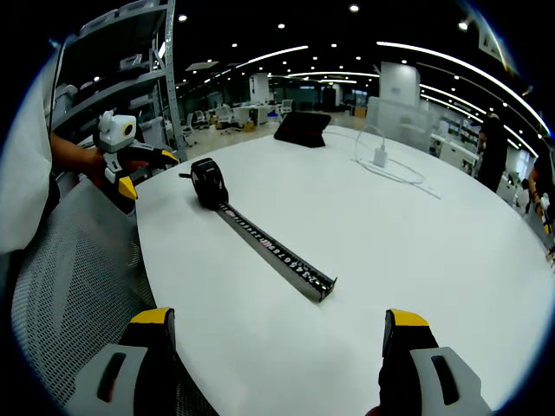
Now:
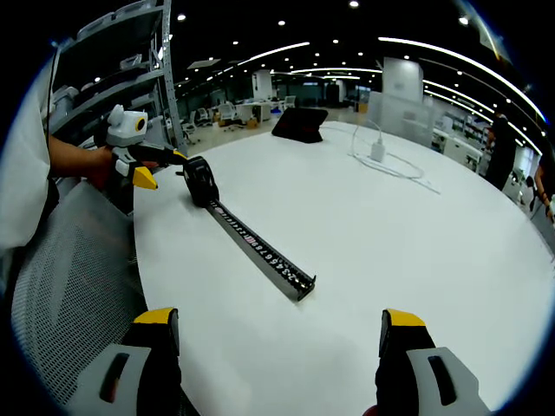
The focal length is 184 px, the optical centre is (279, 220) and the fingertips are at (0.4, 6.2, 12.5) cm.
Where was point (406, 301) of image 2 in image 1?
[412, 300]
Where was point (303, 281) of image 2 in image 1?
[323, 283]
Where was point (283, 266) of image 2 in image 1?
[302, 269]
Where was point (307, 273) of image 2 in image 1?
[327, 275]
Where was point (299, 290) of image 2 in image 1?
[322, 292]
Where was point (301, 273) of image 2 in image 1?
[321, 275]
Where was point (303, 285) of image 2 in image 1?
[325, 287]
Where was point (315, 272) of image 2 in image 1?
[335, 274]
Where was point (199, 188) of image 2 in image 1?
[208, 190]
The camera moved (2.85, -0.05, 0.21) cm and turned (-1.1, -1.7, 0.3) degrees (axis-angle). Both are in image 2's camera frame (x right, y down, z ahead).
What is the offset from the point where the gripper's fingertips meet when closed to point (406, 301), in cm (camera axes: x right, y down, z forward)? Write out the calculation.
In image 1: (412, 300)
Lens distortion: too large to triangulate
Depth by eye ≈ 16.0 cm
Right of the camera ≈ 14.6 cm
Down from the camera ≈ 9.4 cm
Offset = (right, down, depth) - fingertips = (14.6, 9.4, 16.0) - (0.4, 6.2, 12.5) = (14.2, 3.2, 3.5) cm
Would the fingertips close on that exact spot? no
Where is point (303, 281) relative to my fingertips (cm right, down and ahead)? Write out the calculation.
In image 1: (323, 283)
Lens distortion: too large to triangulate
Depth by eye ≈ 18.2 cm
Right of the camera ≈ 2.4 cm
Down from the camera ≈ 6.4 cm
Offset = (right, down, depth) - fingertips = (2.4, 6.4, 18.2) - (0.4, 6.2, 12.5) = (2.0, 0.2, 5.7) cm
Would the fingertips close on that exact spot? no
